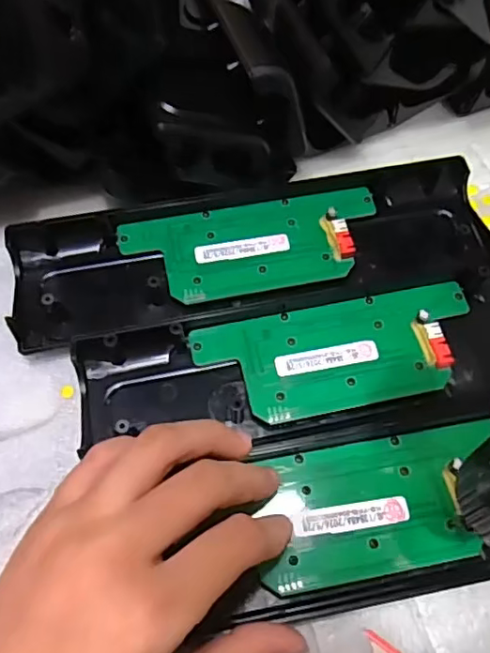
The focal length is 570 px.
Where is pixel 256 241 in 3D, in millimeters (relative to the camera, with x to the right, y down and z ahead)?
(6, -44, 300)

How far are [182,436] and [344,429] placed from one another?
8.5 centimetres

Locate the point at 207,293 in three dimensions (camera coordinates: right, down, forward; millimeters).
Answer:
(-19, -17, 287)

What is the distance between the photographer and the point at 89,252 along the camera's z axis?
0.30m

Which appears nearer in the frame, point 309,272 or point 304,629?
point 304,629

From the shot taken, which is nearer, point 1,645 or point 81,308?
point 1,645

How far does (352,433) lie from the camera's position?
25.8cm

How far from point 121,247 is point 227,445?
12.9cm

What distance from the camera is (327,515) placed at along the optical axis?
238 mm

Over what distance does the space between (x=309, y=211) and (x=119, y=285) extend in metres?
0.11

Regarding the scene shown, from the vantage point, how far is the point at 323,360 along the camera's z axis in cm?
27.1

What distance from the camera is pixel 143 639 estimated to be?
0.16 metres

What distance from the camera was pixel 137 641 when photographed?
16.1 centimetres

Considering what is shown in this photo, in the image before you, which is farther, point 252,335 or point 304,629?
point 252,335

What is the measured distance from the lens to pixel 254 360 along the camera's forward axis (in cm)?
27.2

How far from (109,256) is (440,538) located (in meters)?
0.21

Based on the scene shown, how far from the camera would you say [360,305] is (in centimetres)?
28.4

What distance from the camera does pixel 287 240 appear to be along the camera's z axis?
302 millimetres

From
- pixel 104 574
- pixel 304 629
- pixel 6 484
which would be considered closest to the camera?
pixel 104 574

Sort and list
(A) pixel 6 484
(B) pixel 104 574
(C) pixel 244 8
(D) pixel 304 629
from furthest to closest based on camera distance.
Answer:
(C) pixel 244 8 → (A) pixel 6 484 → (D) pixel 304 629 → (B) pixel 104 574

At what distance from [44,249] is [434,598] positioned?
24.9 cm

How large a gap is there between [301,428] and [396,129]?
0.19 m

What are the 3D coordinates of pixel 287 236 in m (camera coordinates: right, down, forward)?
(0.023, -0.047, 0.303)
